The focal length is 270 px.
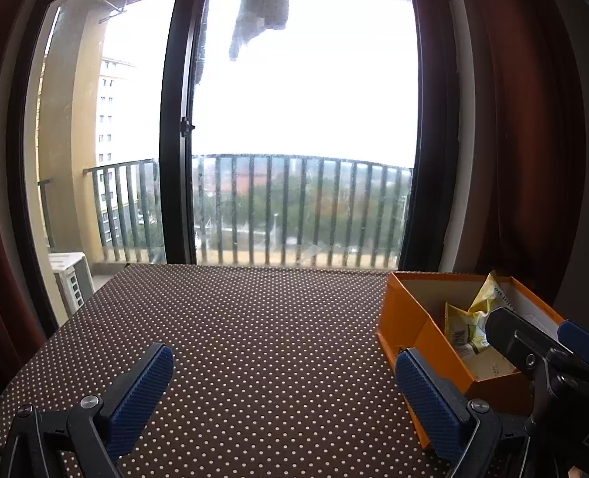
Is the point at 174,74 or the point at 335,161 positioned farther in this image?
the point at 335,161

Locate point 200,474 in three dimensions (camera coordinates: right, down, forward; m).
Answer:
(-0.090, 0.225, 0.175)

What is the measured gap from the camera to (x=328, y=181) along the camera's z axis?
0.733 metres

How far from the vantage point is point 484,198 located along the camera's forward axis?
615 mm

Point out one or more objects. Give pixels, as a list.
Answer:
- yellow bags (470, 322)

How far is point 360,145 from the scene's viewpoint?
2.303ft

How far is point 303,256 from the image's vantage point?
31.57 inches

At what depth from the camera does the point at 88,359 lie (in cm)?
29.2

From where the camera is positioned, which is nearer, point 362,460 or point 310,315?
point 362,460

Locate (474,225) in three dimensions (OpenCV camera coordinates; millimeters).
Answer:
(513, -52, 650)

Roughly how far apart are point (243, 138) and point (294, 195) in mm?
211

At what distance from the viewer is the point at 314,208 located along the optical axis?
2.481 ft

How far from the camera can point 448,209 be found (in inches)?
27.93

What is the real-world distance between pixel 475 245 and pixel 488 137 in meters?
0.313

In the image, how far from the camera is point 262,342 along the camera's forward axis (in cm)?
39.0

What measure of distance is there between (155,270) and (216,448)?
497 millimetres

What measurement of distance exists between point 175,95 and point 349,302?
24.76 inches

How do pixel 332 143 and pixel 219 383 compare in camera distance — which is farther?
pixel 332 143
